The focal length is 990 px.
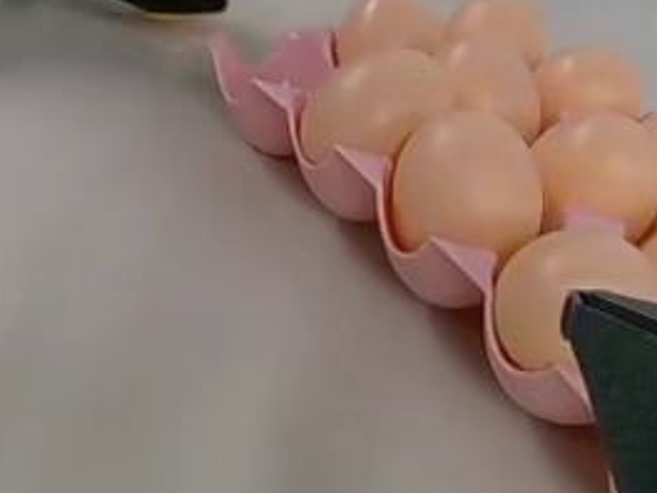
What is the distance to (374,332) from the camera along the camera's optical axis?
28.1 centimetres

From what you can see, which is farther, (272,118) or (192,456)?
(272,118)

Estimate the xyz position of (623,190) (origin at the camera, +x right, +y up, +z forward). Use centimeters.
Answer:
(8.0, 1.5, 28.5)

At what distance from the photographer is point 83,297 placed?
0.262 metres

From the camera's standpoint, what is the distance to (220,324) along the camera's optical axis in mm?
268

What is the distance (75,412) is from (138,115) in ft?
0.489

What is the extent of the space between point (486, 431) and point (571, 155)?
0.272 feet

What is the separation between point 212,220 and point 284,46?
81 millimetres

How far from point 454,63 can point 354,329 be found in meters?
0.100

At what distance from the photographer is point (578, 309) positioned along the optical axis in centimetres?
10.6

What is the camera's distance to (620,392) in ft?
0.322

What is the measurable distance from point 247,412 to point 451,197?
77mm

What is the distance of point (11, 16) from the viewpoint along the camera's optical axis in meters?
0.390

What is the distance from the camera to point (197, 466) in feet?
0.736

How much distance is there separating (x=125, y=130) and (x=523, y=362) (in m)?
0.167

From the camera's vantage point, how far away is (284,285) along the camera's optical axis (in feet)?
0.944

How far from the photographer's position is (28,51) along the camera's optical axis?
37.1cm

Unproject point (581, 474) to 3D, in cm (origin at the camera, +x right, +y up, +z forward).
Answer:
(6.2, -5.7, 25.6)

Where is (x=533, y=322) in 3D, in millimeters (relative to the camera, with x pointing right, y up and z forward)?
(47, -18, 237)
